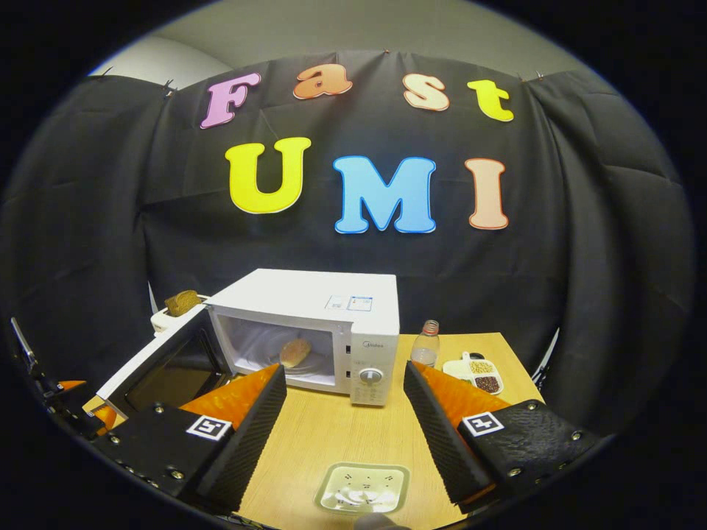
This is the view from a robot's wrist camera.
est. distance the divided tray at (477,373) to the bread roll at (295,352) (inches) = 19
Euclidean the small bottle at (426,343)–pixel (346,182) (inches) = 24
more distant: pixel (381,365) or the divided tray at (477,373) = divided tray at (477,373)
